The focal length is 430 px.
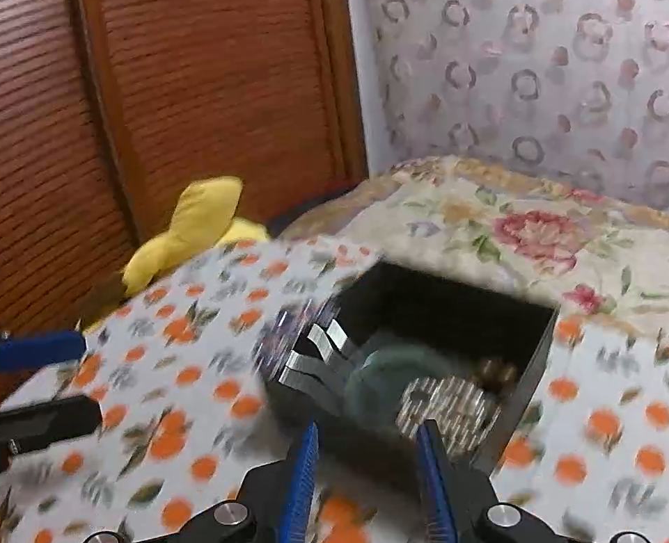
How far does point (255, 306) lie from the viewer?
383mm

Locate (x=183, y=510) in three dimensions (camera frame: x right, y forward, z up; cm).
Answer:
(-9.1, 21.0, -13.5)

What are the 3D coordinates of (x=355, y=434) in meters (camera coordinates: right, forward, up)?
(0.009, 0.189, -0.076)

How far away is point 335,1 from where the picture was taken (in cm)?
123.8

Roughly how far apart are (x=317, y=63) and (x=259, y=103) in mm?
276

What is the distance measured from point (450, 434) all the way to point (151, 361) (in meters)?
0.252

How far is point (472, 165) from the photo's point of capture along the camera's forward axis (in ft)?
4.438

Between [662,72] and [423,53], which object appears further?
[423,53]

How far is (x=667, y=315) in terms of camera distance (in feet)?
2.162

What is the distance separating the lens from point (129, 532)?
198 millimetres

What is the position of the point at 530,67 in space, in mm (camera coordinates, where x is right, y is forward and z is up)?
(869, 1669, 975)

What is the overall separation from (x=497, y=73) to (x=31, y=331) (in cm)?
203.7

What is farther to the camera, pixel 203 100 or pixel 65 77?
pixel 203 100

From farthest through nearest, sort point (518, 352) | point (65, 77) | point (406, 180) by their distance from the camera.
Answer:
1. point (406, 180)
2. point (65, 77)
3. point (518, 352)

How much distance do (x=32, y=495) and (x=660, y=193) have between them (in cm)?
222.9

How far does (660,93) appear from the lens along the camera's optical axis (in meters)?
1.338

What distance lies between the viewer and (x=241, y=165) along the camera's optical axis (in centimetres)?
106.7

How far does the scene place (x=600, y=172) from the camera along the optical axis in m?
1.698

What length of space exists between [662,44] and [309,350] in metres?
1.989

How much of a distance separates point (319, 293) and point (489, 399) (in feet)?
0.644

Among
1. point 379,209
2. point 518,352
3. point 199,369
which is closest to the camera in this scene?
point 518,352

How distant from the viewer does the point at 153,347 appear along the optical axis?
13.92 inches
